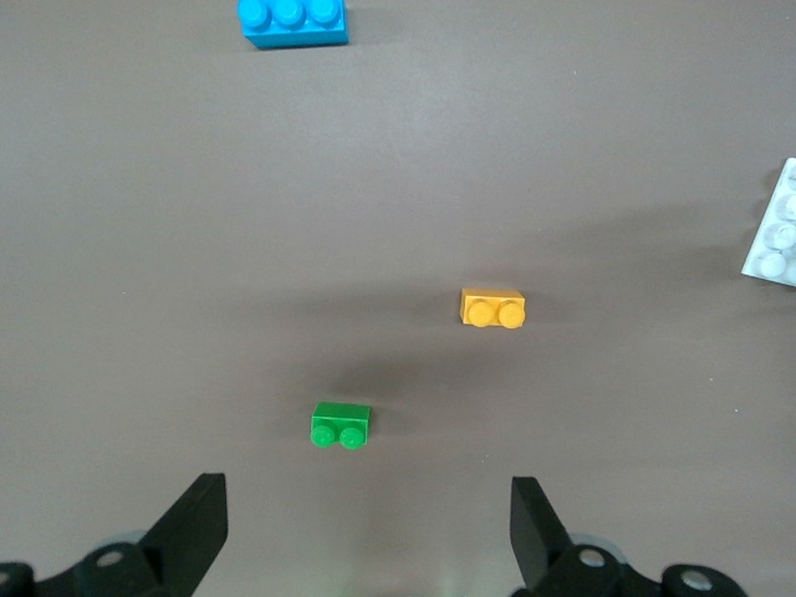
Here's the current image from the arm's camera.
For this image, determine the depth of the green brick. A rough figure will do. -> ~531 millimetres
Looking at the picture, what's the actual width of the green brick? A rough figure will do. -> ~45 millimetres
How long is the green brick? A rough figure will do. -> ~64 millimetres
